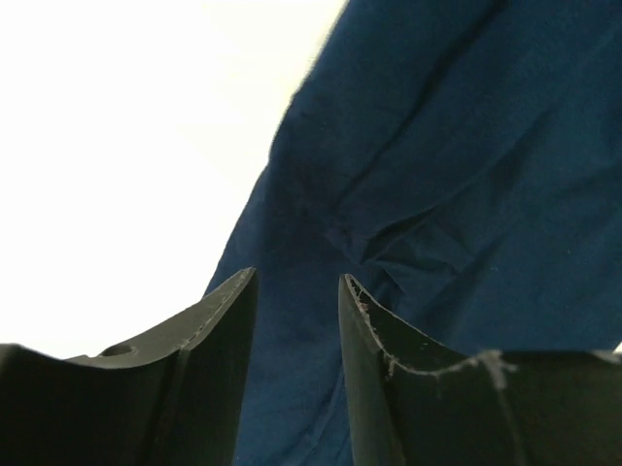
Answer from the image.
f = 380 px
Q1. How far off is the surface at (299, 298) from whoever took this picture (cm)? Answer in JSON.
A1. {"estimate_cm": 20.5}

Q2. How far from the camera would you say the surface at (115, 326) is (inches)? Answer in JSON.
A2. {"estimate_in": 9.2}

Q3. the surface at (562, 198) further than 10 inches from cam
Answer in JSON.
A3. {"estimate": false}

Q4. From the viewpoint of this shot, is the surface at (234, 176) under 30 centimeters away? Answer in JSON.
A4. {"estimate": true}

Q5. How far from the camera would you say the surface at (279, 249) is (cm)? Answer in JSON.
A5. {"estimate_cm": 19.1}

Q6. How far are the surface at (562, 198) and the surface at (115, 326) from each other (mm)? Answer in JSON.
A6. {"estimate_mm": 255}

